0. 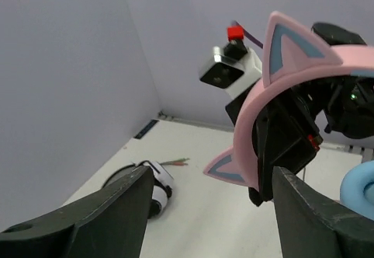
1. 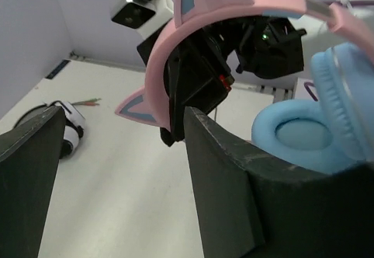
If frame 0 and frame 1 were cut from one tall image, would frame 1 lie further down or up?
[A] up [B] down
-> B
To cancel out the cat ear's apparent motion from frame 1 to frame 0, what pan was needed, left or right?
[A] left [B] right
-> B
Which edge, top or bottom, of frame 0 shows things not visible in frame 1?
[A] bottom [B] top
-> B
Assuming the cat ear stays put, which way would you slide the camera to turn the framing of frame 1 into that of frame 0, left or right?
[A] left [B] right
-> A
